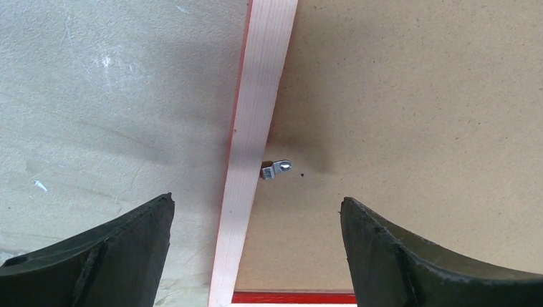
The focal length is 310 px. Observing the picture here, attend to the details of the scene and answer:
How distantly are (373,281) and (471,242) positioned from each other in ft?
0.580

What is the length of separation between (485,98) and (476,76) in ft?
0.052

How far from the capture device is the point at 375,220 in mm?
110

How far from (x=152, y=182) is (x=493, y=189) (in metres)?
0.213

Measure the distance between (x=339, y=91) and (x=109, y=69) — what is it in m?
0.103

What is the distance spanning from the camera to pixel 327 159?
0.171 meters

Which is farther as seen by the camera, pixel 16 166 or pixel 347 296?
pixel 347 296

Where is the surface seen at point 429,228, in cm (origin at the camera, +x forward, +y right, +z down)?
(21.6, 11.2, 5.3)

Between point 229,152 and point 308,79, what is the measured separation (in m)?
0.056

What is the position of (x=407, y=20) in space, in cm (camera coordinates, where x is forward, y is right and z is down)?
(12.9, 5.8, -5.7)

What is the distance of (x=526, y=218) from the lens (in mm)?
219

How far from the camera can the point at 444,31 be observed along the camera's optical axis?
0.133 meters

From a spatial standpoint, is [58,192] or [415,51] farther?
[58,192]

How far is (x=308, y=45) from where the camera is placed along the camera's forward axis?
0.433ft

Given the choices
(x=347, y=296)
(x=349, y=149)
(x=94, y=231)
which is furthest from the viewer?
(x=347, y=296)

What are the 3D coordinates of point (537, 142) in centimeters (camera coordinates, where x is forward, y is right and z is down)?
(17.6, 15.6, -0.6)

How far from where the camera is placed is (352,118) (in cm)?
15.6

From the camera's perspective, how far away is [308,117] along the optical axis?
0.503ft

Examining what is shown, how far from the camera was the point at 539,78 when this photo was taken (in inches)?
5.95

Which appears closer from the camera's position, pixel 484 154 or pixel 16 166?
pixel 16 166

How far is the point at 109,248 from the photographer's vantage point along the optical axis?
0.287 feet

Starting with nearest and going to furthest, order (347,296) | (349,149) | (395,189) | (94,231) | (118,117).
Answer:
(94,231)
(118,117)
(349,149)
(395,189)
(347,296)

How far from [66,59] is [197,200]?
96 mm
